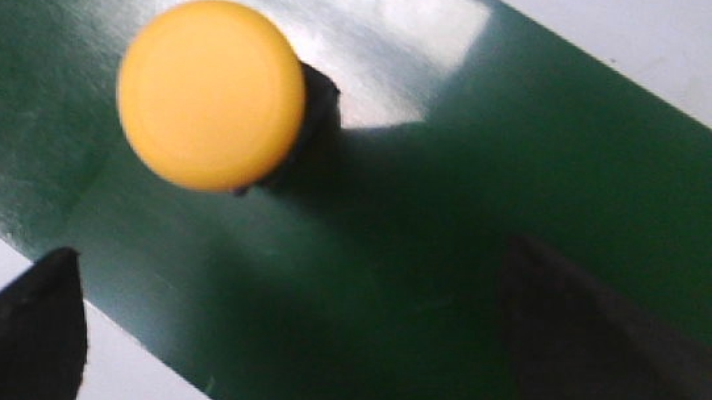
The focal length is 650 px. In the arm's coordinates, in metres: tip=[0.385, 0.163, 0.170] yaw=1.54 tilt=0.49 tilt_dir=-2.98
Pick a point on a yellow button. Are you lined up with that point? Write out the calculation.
Yellow button: pixel (209, 78)
Where the gripper would land: (328, 251)
Error right in the picture ≈ -0.014 m
Error up in the picture ≈ 0.039 m
Picture right, in the arm's axes = (cos(yaw), sin(yaw)) = (cos(1.54), sin(1.54)) = (0.031, 1.000)
Picture up, in the arm's axes = (-sin(yaw), cos(yaw)) = (-1.000, 0.031)
Move = error right × picture right + error up × picture up = -0.014 × (0.031, 1.000) + 0.039 × (-1.000, 0.031) = (-0.039, -0.013) m
Target = tip + move = (0.385, 0.163) + (-0.039, -0.013) = (0.346, 0.150) m
Distance to move = √((-0.039)² + (-0.013)²) = 0.041 m
Lined up (within 0.02 m)? 0.041 ≥ 0.02, so no
